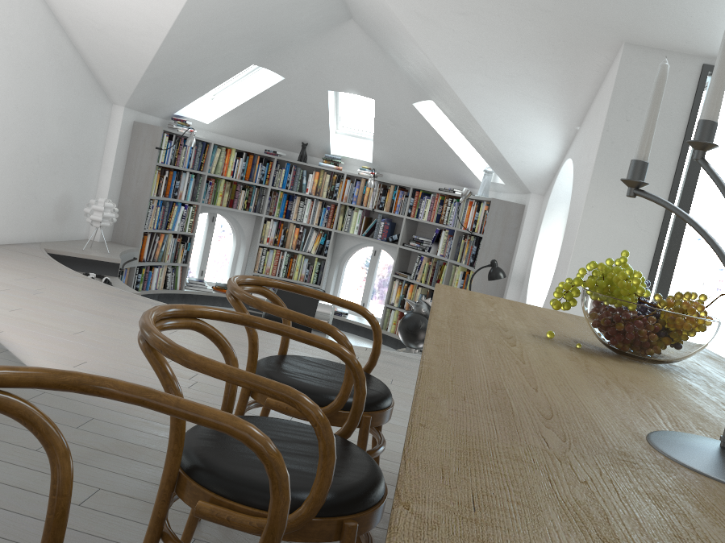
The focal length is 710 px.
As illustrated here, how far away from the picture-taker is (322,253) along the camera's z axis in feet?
32.0

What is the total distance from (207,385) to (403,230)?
578 centimetres

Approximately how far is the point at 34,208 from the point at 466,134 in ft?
14.2

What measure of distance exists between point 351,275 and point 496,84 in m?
26.4

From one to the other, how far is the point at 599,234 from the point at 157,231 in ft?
17.0

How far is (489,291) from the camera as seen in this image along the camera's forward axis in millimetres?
7484

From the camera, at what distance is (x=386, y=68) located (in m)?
7.76

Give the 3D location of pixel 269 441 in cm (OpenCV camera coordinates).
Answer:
(-14, 26, 109)

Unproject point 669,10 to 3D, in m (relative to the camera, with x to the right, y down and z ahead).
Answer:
(1.89, -1.61, 4.41)

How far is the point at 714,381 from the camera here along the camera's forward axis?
1864 millimetres

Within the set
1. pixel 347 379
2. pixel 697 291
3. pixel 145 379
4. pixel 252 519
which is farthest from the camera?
pixel 697 291

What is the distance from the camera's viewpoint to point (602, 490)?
823 millimetres

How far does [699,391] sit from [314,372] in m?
1.11

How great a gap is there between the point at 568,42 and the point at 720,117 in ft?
55.0

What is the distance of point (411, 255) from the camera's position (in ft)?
30.6

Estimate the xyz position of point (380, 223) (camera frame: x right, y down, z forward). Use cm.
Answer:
(23, -62, 926)

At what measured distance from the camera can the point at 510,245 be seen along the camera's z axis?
743 centimetres

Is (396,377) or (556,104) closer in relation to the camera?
(396,377)

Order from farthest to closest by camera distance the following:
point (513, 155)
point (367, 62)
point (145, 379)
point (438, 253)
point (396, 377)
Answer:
point (438, 253) → point (367, 62) → point (513, 155) → point (396, 377) → point (145, 379)

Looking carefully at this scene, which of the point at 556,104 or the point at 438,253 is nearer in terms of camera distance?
the point at 556,104

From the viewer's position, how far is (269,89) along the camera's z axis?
8.33m

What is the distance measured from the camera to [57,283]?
5.09 m

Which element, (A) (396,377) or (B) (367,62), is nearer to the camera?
(A) (396,377)
